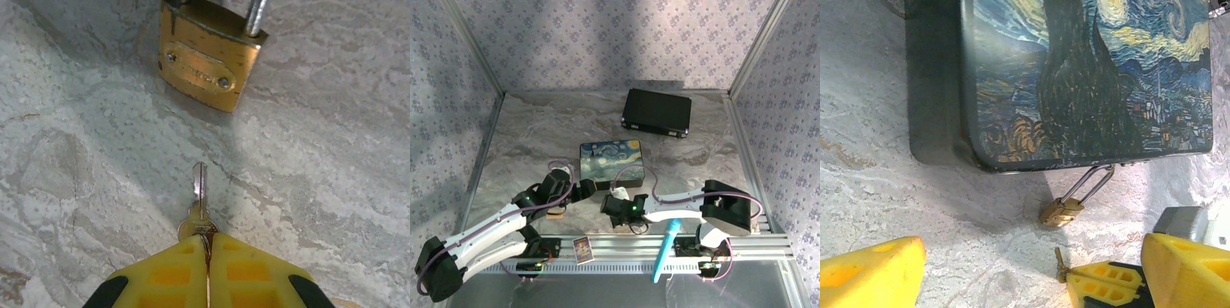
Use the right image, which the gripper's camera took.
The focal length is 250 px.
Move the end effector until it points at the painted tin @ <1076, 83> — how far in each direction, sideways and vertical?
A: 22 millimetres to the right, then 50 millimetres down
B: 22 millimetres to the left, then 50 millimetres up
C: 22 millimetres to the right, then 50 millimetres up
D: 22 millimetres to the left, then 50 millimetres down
C: 22 millimetres to the right, then 50 millimetres up
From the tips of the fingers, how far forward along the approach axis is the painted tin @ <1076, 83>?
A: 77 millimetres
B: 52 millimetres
B: 52 millimetres
